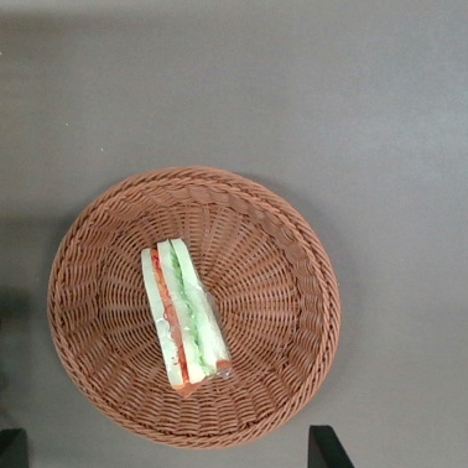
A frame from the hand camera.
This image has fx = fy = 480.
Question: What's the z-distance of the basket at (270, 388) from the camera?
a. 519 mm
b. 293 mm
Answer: a.

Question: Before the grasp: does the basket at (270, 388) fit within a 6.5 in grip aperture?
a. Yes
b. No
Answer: b.

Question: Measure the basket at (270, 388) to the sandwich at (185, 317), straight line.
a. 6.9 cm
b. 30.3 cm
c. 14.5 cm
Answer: c.

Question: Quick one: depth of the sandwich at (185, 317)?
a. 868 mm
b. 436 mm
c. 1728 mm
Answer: b.

